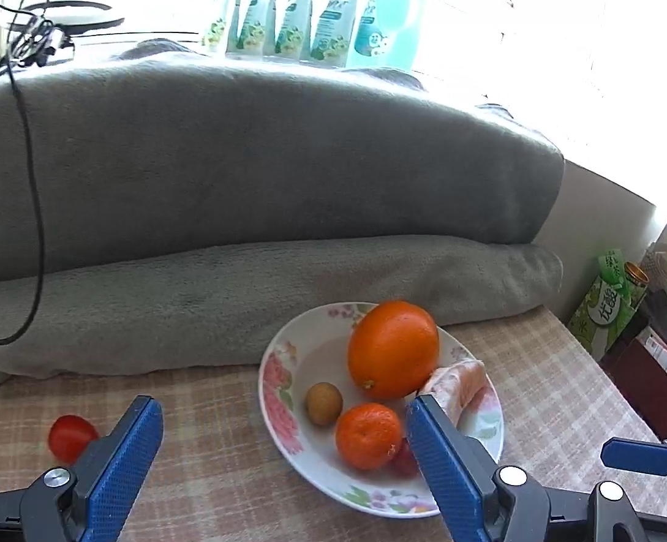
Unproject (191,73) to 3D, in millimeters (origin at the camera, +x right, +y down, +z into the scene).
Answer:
(-80, -120, 191)

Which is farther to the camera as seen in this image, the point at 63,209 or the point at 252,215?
the point at 252,215

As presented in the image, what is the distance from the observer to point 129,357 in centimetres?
21.6

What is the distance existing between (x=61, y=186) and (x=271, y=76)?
0.149 metres

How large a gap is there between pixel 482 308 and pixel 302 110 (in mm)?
263

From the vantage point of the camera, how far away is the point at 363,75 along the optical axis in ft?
0.982

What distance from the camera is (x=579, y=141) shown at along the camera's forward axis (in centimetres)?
154.4

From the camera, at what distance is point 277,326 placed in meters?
0.269

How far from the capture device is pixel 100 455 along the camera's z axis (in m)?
0.070

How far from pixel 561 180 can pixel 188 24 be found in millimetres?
762

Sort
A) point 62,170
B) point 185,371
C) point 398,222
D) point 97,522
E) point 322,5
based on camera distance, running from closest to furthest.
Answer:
point 97,522
point 62,170
point 185,371
point 398,222
point 322,5

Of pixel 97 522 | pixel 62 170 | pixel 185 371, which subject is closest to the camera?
pixel 97 522

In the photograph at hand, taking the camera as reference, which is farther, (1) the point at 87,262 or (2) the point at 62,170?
(1) the point at 87,262

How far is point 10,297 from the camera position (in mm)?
173

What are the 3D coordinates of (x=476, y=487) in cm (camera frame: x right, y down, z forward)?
(3.3, 4.6, 6.9)

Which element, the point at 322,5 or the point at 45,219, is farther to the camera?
the point at 322,5

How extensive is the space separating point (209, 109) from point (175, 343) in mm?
151

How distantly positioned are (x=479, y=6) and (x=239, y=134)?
1257 millimetres

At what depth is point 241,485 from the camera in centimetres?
19.4

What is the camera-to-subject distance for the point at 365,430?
8.08 inches

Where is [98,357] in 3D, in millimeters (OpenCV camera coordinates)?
(-151, 55, 205)

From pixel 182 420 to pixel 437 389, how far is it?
0.543 feet

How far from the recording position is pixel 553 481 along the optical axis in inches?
9.30
